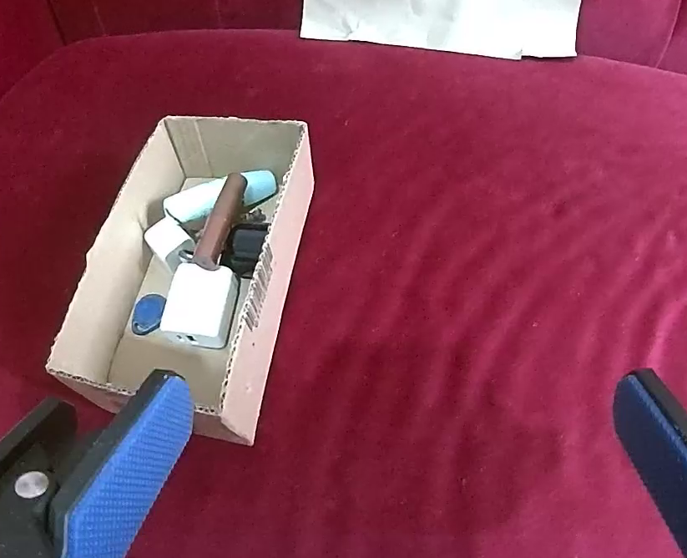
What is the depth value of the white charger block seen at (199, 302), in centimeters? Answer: 32.6
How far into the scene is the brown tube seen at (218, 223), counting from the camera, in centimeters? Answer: 33.3
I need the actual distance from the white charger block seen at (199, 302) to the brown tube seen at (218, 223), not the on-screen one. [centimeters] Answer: 5.3
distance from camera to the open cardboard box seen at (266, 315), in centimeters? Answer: 31.2
